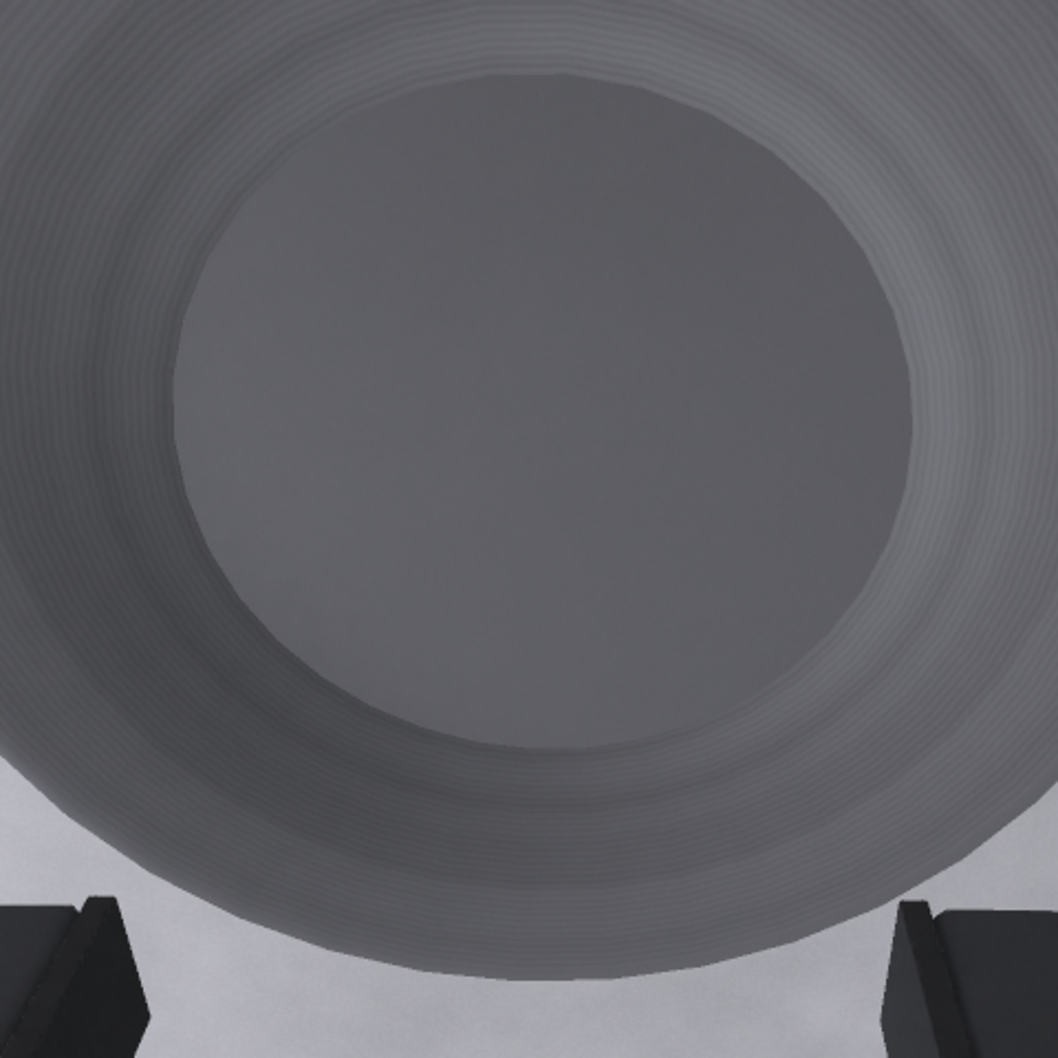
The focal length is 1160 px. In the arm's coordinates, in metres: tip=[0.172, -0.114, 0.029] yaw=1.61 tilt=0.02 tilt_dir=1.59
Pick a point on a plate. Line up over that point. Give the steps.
Plate: pixel (530, 437)
Going straight down, the gripper lands at: (557, 454)
Error right in the picture ≈ -0.005 m
Error up in the picture ≈ 0.003 m
Picture right, in the arm's axes = (cos(yaw), sin(yaw)) = (cos(1.61), sin(1.61)) = (-0.039, 0.999)
Picture up, in the arm's axes = (-sin(yaw), cos(yaw)) = (-0.999, -0.039)
Move = error right × picture right + error up × picture up = -0.005 × (-0.039, 0.999) + 0.003 × (-0.999, -0.039) = (-0.003, -0.005) m
Target = tip + move = (0.172, -0.114) + (-0.003, -0.005) = (0.169, -0.119) m
Length of the move = √((-0.003)² + (-0.005)²) = 0.006 m
Lined up to begin with (within 0.02 m)? 0.006 < 0.02, so yes
